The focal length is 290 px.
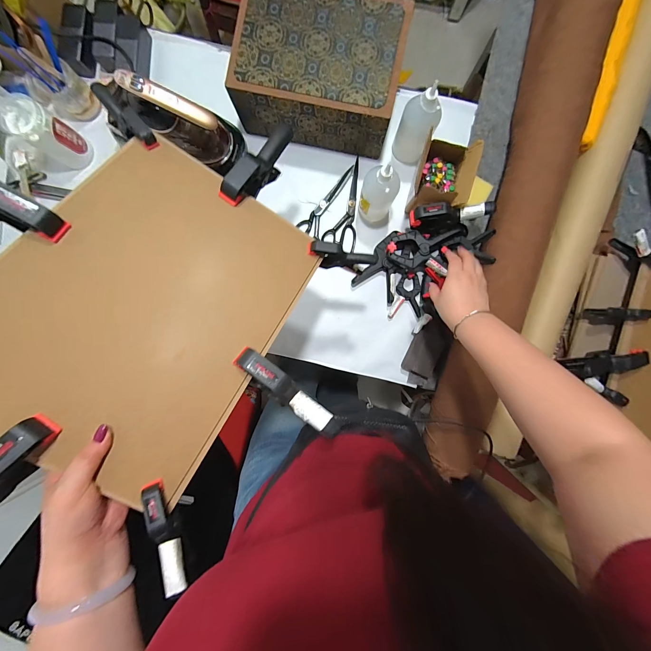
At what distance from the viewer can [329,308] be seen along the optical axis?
0.722 meters

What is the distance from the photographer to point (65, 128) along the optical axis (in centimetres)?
63.5

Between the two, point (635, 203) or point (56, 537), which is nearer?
point (56, 537)

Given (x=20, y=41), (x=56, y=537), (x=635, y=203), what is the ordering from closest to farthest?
(x=56, y=537)
(x=20, y=41)
(x=635, y=203)

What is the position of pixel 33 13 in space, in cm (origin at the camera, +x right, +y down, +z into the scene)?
(-60.9, -65.2, 60.2)

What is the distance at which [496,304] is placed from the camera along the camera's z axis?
1.990ft

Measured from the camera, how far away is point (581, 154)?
642mm

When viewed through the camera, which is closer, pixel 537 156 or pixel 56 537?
pixel 56 537

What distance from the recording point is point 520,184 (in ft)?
2.014

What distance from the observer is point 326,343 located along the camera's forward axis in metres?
0.726

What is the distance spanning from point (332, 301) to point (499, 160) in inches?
20.46

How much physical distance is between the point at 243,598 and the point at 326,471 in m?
0.183

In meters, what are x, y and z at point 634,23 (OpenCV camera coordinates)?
(0.648, -0.634, 0.606)

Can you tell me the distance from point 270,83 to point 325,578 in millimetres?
753

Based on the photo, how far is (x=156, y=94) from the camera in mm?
523

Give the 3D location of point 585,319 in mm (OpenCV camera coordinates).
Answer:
(602, -14, 667)

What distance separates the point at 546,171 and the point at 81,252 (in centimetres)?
82.9

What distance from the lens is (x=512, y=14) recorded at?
2.134 feet

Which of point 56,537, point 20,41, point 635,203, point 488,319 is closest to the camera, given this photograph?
point 56,537

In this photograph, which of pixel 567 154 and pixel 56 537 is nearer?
pixel 56 537

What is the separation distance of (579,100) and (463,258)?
42.2 cm

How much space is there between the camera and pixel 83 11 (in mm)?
644

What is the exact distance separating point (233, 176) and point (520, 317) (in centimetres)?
60.3
